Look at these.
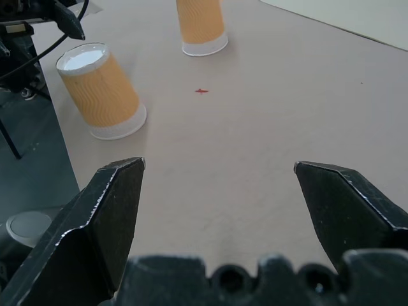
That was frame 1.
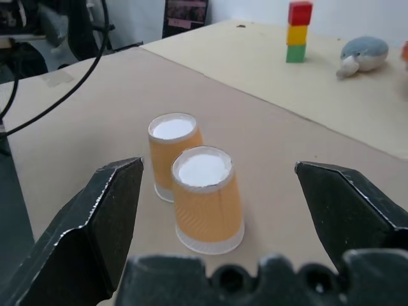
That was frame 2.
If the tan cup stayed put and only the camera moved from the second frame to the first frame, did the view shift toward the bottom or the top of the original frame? the bottom
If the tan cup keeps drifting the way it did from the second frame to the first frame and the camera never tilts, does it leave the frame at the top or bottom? top
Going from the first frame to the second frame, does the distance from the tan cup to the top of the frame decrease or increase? increase
